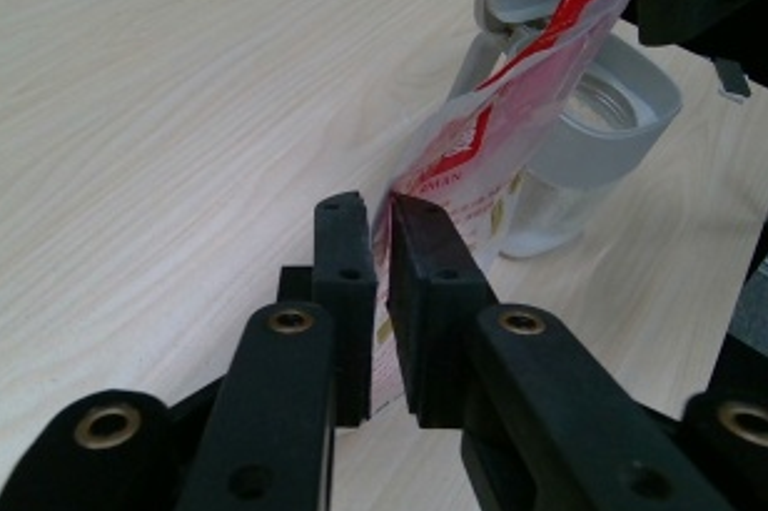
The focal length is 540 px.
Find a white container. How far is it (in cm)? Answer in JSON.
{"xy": [622, 105], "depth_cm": 27.6}
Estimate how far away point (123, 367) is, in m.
0.253
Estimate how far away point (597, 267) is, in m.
0.320
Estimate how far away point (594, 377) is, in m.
0.064
